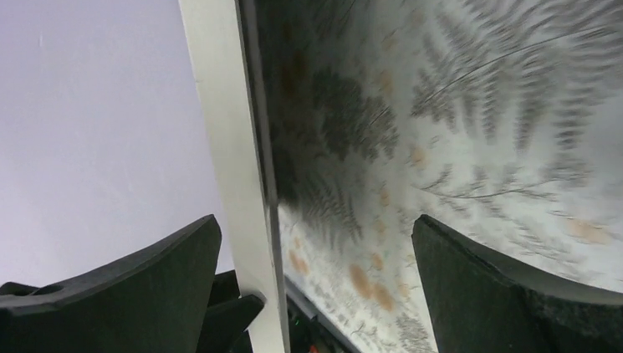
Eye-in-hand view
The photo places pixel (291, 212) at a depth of 53.5 centimeters.
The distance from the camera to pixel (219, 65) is 15.3 centimeters.
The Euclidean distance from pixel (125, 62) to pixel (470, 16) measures 70.7 centimeters.
